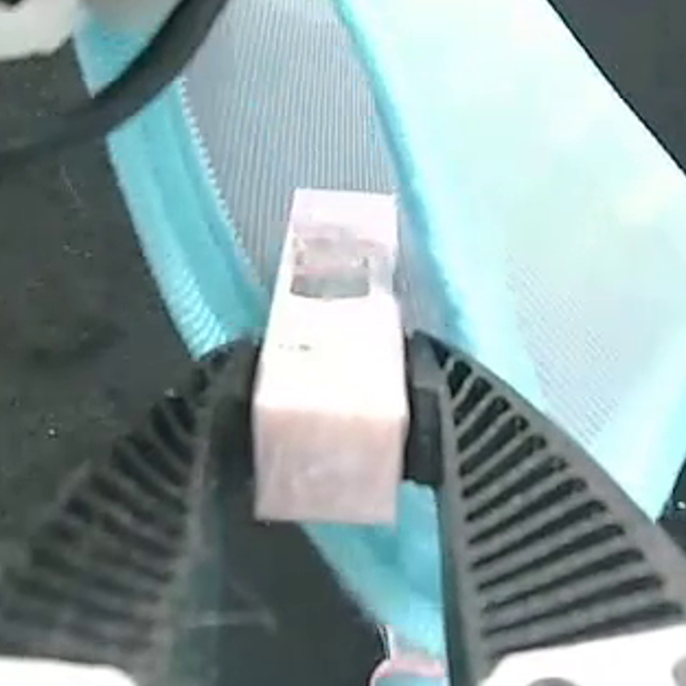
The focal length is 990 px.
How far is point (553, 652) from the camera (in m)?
0.079
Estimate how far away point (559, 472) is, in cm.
10.2
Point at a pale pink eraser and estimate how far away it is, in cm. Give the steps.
Location: (329, 384)
Edge pixels: (261, 356), (402, 356)
Apparent span = 402 − 261 = 141 px
Physical span ≈ 1.8 cm
Distance from the camera = focal length × physical span / apparent span = 990 × 1.8 / 141 = 12.6 cm
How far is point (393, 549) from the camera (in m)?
0.151
